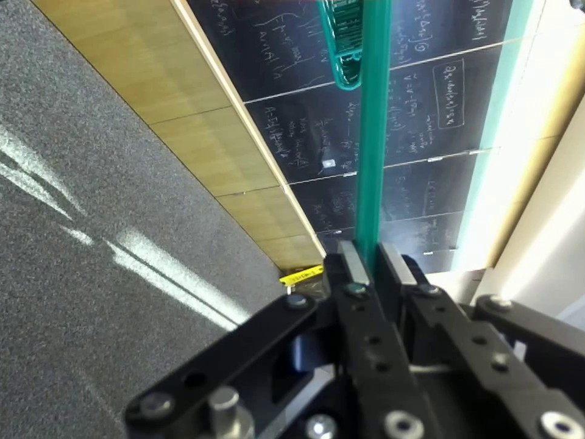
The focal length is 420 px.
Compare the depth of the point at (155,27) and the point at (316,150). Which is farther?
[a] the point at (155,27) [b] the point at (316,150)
[b]
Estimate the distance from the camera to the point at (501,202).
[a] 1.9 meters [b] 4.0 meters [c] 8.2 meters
[b]
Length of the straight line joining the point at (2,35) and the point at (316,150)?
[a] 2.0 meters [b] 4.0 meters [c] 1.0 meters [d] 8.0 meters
[a]
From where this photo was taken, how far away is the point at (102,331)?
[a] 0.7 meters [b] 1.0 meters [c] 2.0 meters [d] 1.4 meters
[c]
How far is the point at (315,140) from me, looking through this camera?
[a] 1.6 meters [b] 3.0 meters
[b]
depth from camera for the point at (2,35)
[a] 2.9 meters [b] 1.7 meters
[b]
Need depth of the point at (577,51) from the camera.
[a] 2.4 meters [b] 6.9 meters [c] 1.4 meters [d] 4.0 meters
[a]
